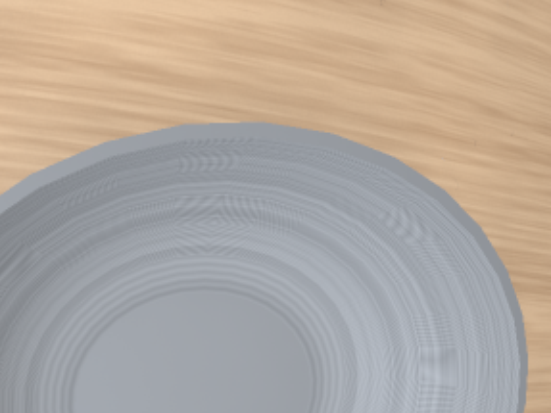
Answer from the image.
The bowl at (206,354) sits 17.6 cm from the camera.
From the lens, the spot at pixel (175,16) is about 15.5 cm away.
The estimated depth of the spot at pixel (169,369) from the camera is 17.4 cm.
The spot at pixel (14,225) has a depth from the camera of 12.2 cm.
